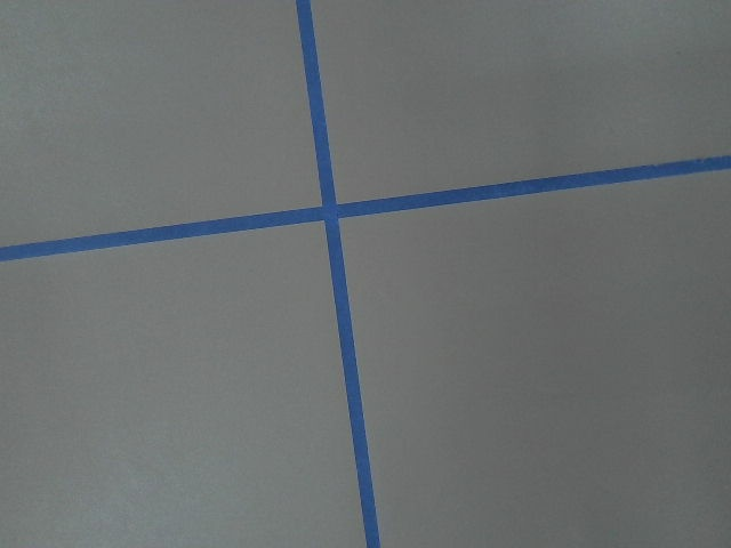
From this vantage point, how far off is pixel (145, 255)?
The camera is 0.379 meters from pixel (145, 255).
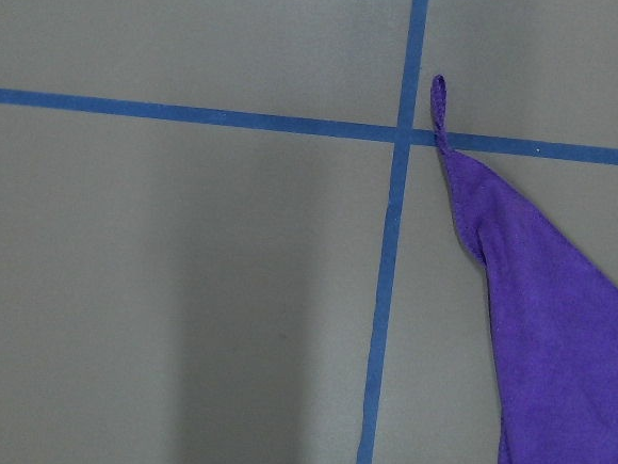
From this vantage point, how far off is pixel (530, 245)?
The camera is 0.300 meters from pixel (530, 245).
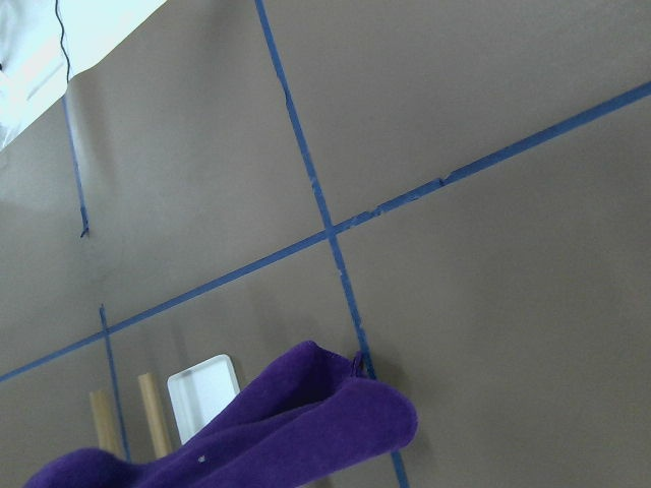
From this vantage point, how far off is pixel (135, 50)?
The camera is 0.688 meters from pixel (135, 50).
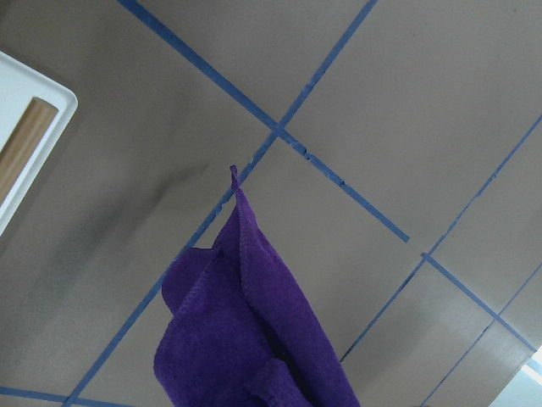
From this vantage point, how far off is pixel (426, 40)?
The camera is 0.475 meters from pixel (426, 40).
